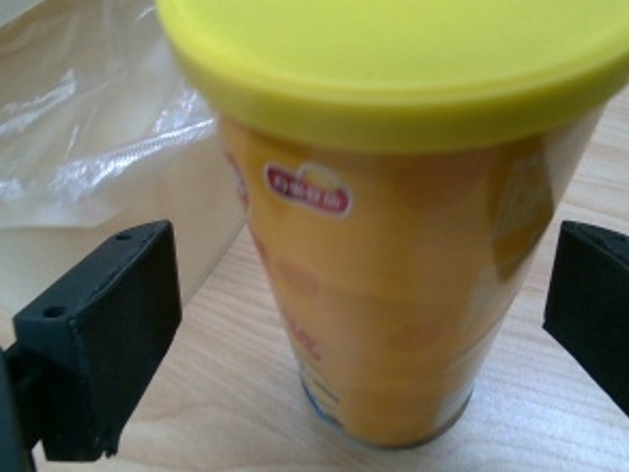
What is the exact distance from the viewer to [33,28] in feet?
0.353

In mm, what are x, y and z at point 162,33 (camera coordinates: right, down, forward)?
(-46, -62, 141)

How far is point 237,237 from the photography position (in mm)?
232

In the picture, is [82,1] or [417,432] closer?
[82,1]

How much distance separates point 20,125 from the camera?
0.113m

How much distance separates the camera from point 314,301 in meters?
0.095

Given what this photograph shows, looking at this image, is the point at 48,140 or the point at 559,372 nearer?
the point at 48,140

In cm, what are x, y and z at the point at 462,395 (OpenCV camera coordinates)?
(4.8, 5.2, 15.0)

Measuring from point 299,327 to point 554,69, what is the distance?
77mm

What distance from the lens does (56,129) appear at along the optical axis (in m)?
0.121

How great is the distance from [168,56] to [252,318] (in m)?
0.110

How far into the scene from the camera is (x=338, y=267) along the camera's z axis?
81 millimetres

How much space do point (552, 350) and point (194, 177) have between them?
156 mm

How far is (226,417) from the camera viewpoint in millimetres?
179

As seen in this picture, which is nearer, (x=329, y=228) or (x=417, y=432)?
(x=329, y=228)

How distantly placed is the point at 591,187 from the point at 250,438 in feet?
0.644

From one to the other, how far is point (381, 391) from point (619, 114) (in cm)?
23.0

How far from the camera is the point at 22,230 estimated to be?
0.126m

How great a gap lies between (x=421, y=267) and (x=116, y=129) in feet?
0.336

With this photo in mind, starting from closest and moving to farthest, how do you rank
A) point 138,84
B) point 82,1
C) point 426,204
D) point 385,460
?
point 426,204, point 82,1, point 138,84, point 385,460

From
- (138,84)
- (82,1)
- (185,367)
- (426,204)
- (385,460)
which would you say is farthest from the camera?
(185,367)

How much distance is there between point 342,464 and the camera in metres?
0.165

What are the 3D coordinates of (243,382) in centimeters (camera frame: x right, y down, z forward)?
(-2.8, 5.8, 18.7)
